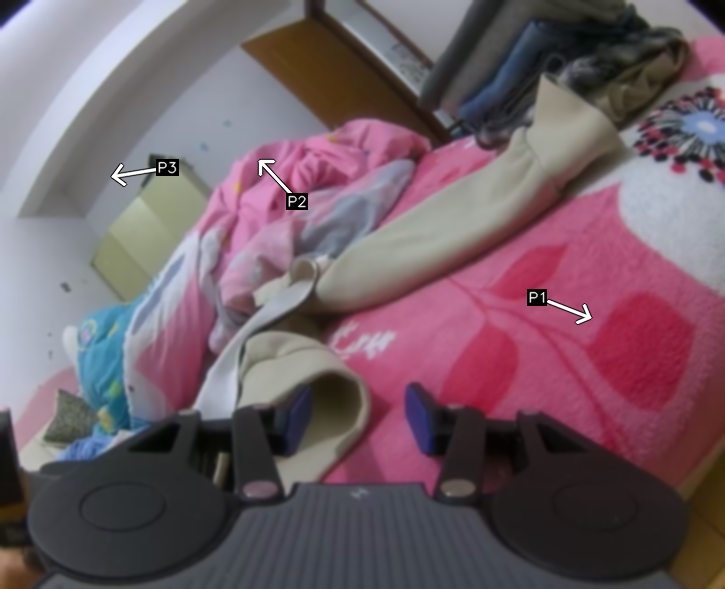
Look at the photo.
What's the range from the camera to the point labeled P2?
103.5 centimetres.
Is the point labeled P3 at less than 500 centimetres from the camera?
Yes.
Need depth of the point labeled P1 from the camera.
11.1 centimetres.
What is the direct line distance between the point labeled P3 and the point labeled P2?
217.0 centimetres.
